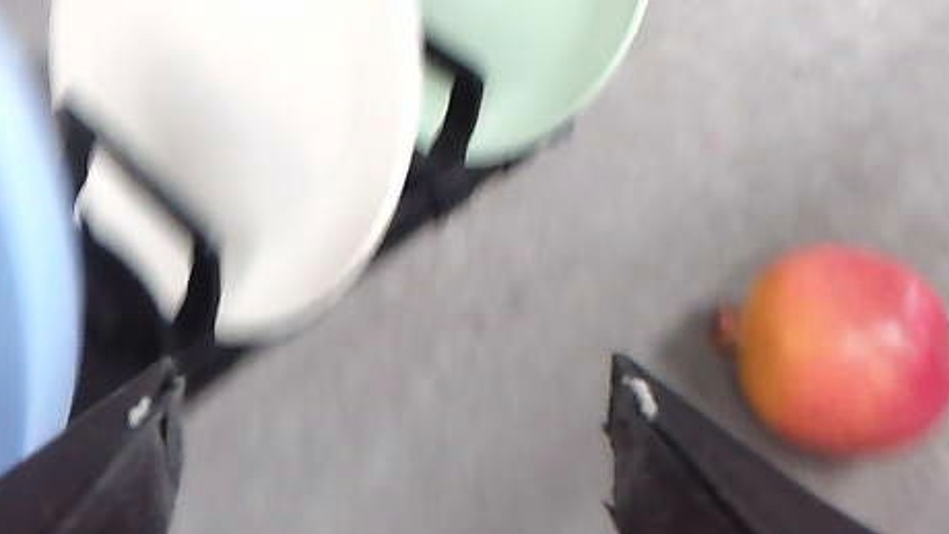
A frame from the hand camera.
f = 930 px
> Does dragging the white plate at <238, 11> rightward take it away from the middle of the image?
no
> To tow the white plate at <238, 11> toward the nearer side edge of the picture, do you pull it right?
no
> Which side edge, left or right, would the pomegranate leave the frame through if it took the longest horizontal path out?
left
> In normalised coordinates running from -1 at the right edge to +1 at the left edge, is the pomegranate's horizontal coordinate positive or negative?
negative
